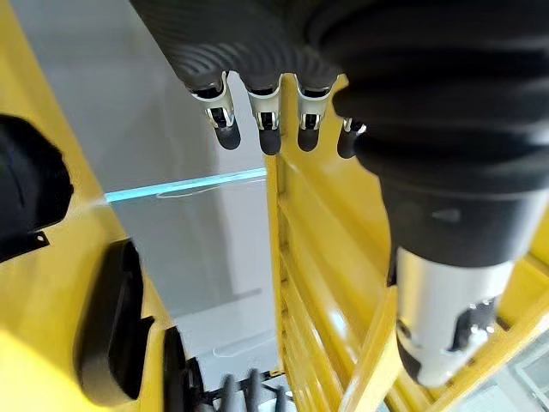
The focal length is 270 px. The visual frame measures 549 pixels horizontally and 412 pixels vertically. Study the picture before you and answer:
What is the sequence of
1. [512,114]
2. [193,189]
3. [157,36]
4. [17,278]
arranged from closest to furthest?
[512,114] → [157,36] → [17,278] → [193,189]

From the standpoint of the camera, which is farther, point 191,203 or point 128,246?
point 191,203

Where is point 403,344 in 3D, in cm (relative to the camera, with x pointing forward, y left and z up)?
(7.6, -3.5, -3.5)

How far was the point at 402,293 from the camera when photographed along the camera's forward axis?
0.070m

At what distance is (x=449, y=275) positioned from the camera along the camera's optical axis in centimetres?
6.0

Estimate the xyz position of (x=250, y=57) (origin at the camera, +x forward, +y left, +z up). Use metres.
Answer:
(0.073, 0.008, 0.044)

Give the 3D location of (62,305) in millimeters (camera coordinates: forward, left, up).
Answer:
(341, 274, -106)

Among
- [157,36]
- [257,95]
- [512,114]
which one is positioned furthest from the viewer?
[257,95]

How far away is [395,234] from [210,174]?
3.033 feet

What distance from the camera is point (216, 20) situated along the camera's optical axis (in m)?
0.063

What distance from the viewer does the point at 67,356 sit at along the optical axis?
328mm

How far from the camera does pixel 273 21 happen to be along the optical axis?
2.39 inches

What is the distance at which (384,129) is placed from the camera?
58mm

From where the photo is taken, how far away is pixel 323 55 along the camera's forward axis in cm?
6.1

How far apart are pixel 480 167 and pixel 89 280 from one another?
521mm

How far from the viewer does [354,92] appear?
0.198ft

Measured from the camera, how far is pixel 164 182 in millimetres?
899

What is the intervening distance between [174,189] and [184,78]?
0.901 meters

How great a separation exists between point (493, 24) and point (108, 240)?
650 mm

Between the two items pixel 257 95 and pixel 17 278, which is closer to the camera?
pixel 257 95

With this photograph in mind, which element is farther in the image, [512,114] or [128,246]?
[128,246]
